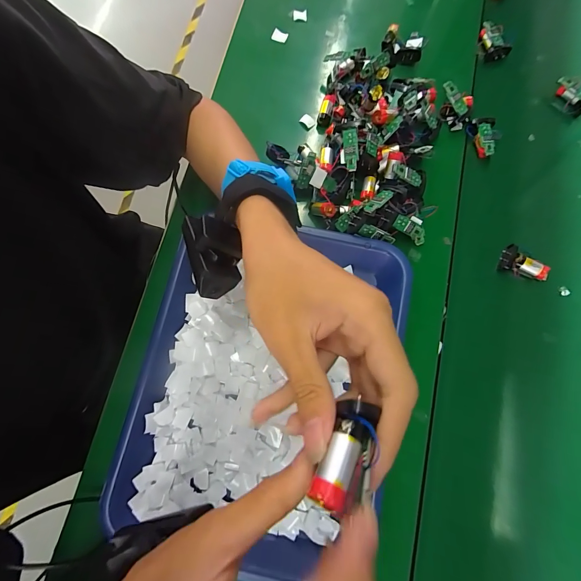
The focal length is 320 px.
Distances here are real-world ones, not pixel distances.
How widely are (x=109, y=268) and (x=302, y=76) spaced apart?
36.0 centimetres

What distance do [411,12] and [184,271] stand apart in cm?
49.3

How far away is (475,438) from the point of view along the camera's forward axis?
520 millimetres

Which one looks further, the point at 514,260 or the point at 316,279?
the point at 514,260

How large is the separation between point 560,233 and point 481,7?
34.7cm

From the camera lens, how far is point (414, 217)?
35.2 centimetres

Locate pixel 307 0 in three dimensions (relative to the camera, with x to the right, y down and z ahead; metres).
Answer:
(0.026, -0.429, 0.475)

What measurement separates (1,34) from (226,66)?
32.2 centimetres

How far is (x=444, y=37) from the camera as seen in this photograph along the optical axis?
0.45 meters

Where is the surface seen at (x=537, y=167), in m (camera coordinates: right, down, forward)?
(0.319, -0.159, 0.415)

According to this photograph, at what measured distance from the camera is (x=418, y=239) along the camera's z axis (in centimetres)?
37.3

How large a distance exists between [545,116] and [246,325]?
476 mm

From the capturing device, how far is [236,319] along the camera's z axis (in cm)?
35.4

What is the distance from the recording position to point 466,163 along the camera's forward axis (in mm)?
430

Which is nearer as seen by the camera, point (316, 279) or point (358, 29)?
point (316, 279)

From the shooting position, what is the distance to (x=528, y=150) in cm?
41.8

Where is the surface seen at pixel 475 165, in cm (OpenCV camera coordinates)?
(24.8, -16.8, 42.9)

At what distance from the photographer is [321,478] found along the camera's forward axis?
132 mm

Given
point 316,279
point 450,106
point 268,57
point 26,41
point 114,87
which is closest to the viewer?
point 316,279

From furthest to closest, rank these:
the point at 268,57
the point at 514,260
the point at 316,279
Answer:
the point at 268,57, the point at 514,260, the point at 316,279

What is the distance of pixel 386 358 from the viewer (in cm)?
14.6

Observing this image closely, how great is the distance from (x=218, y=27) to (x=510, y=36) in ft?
5.64

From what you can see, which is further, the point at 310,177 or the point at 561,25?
the point at 561,25
